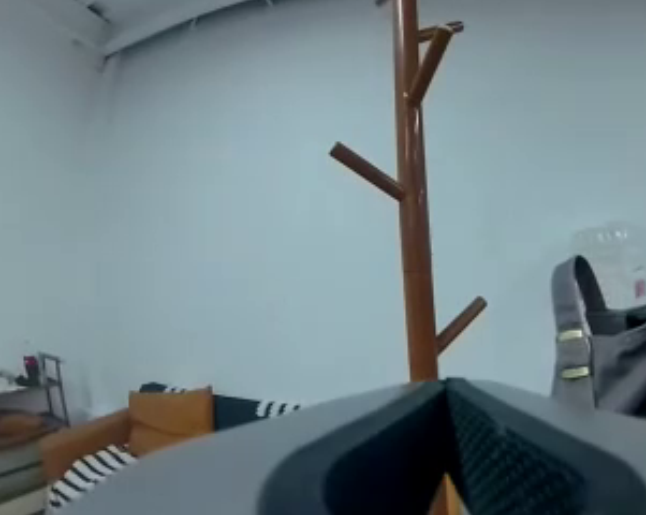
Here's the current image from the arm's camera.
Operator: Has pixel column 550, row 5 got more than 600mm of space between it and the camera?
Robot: Yes
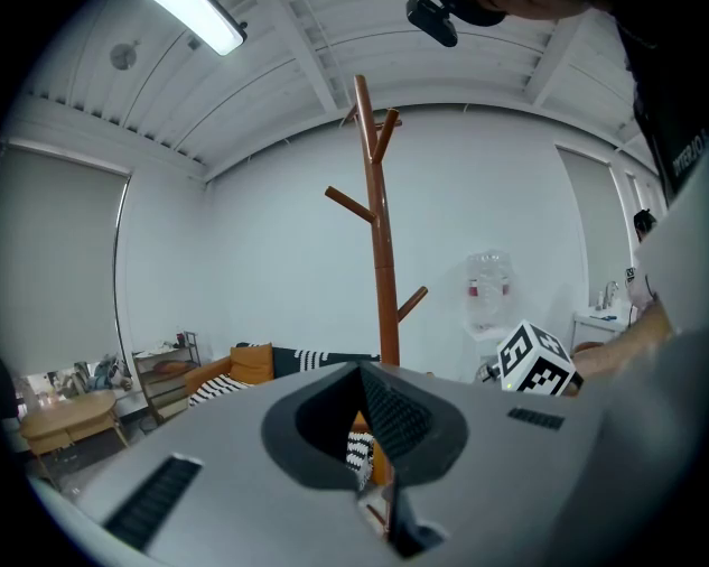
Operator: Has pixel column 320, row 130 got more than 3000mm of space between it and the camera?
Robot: No
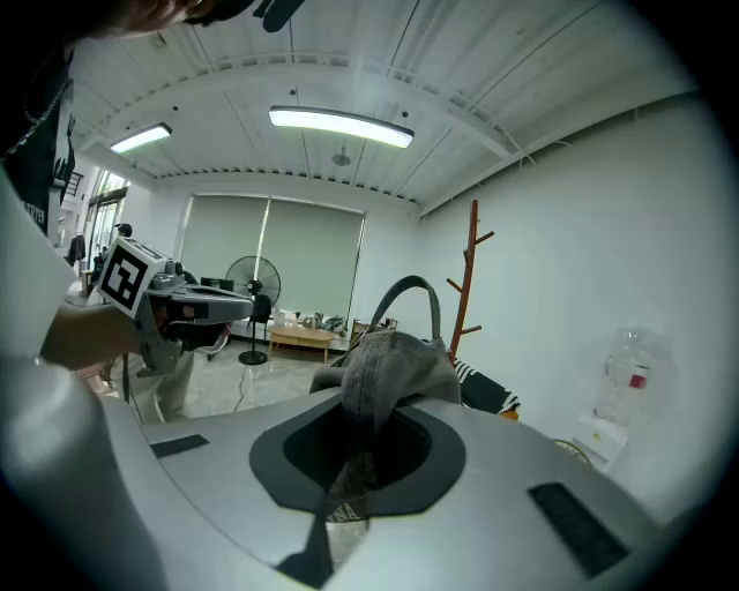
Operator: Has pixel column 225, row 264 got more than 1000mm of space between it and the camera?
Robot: Yes
